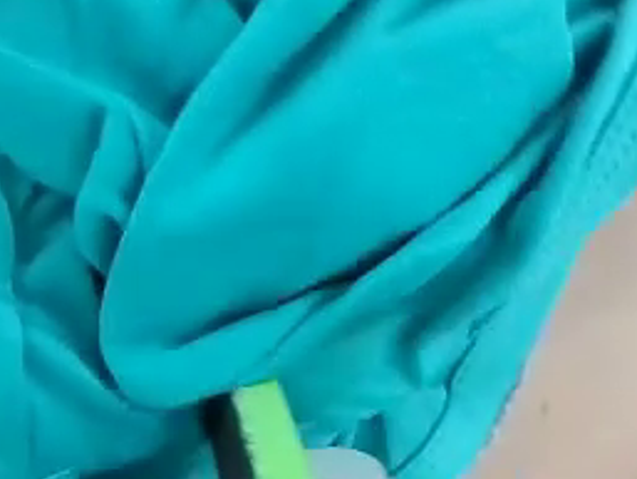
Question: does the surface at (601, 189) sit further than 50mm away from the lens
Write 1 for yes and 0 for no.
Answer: 1

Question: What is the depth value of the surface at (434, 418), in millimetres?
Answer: The surface at (434, 418) sits about 161mm away.

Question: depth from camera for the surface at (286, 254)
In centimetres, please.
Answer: About 11.7cm.

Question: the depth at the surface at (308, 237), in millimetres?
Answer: About 116mm.

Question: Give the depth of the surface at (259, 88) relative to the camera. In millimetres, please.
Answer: 108mm or so.

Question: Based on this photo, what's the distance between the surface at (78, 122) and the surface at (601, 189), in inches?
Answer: It comes to 2.9in.

